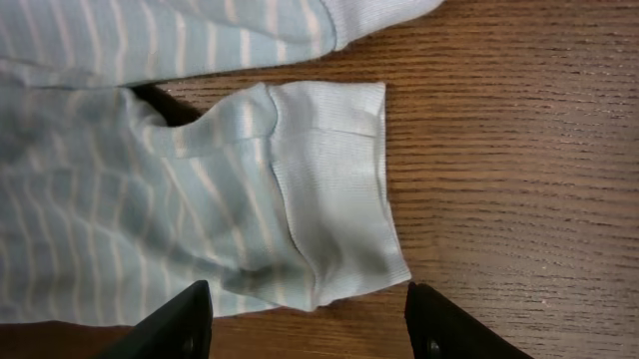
Q1. So how far is the spot at pixel (176, 109) from the spot at pixel (156, 335)? (in mm) Answer in JSON.
A1. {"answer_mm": 71}

Q2. Which is the far one, the spot at pixel (301, 339) or the spot at pixel (486, 28)? Answer in JSON.
A2. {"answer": "spot at pixel (301, 339)"}

Q3. How far are the spot at pixel (591, 205) and the spot at pixel (486, 28) from each other? (in mm) Answer in JSON.
A3. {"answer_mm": 67}

Q4. Estimate the camera's range to the spot at pixel (156, 290). (in mm) Answer in JSON.
A4. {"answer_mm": 130}

Q5. Work out how far the spot at pixel (215, 221) is from the camera's viewpoint. (in mm) Answer in JSON.
A5. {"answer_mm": 118}

Q6. Given the spot at pixel (176, 109) and the spot at pixel (156, 335), return the one closer to the camera. Answer in JSON.
A6. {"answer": "spot at pixel (156, 335)"}

